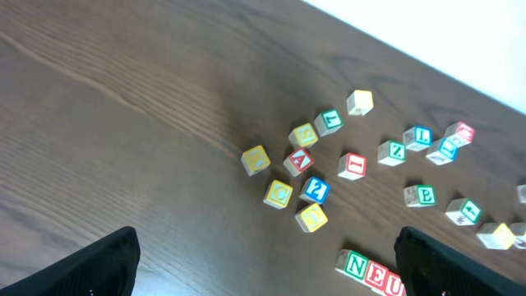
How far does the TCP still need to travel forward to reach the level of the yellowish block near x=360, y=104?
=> The yellowish block near x=360, y=104: 0.353m.
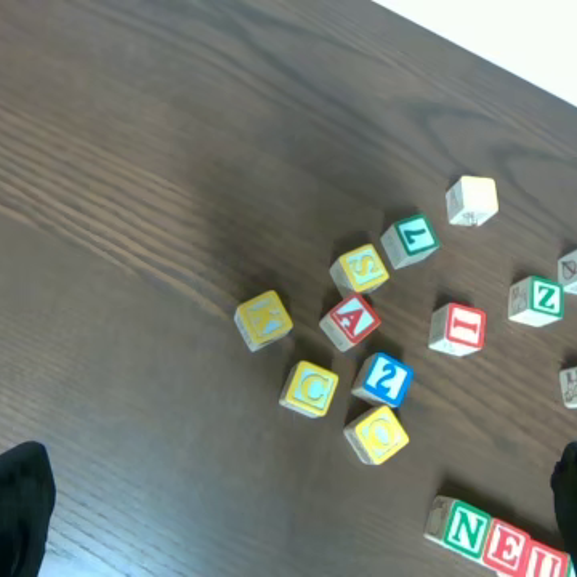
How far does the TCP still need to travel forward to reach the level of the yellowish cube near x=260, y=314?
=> The yellowish cube near x=260, y=314: 0.247m.
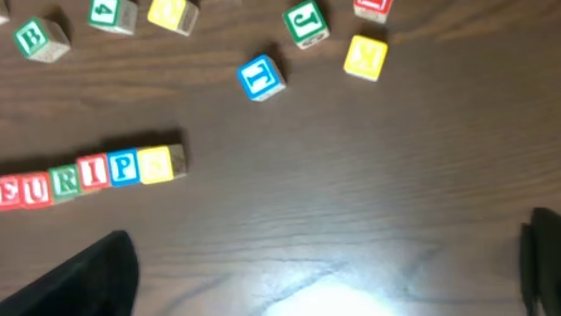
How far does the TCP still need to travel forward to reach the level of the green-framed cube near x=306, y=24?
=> The green-framed cube near x=306, y=24: 0.276m.
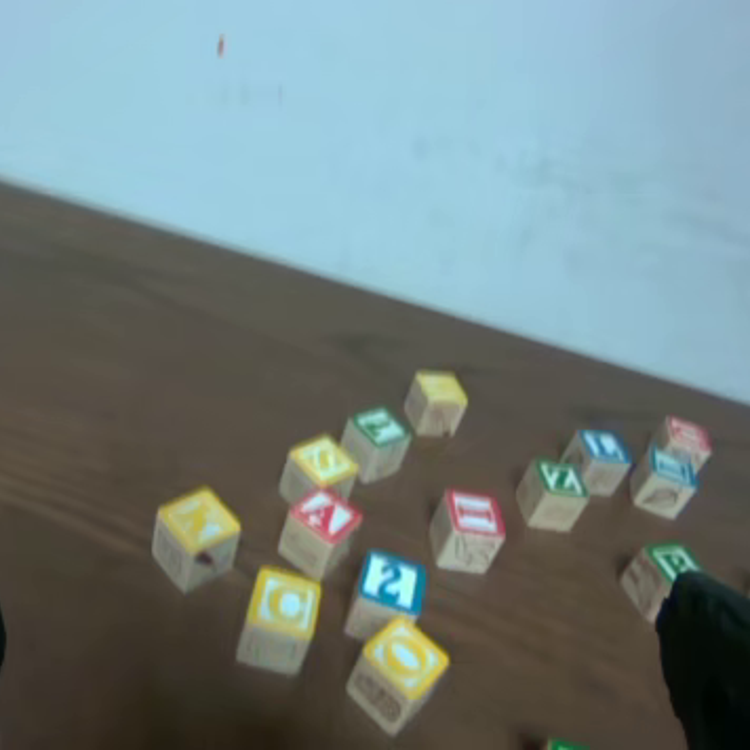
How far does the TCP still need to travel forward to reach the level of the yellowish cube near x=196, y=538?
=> The yellowish cube near x=196, y=538: 0.180m.
